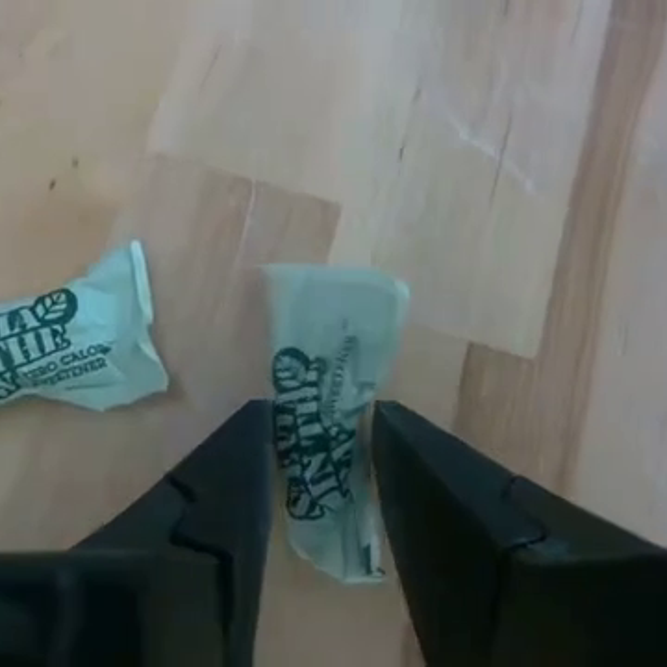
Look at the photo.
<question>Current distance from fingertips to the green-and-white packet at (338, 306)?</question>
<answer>2.3 centimeters</answer>
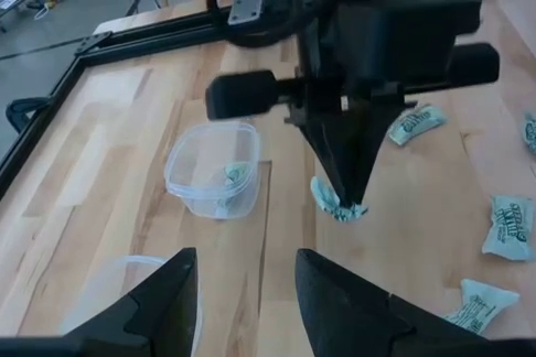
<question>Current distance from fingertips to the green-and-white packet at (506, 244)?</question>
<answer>23.9 centimeters</answer>
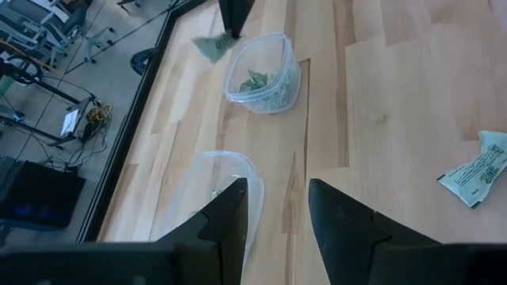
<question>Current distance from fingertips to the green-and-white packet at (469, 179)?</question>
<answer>16.1 centimeters</answer>
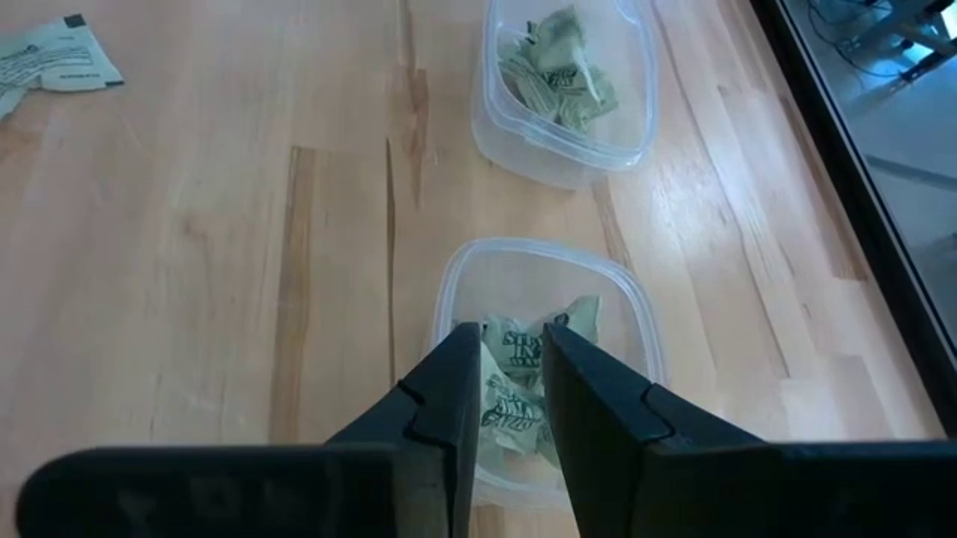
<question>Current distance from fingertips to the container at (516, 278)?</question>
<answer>7.3 centimeters</answer>
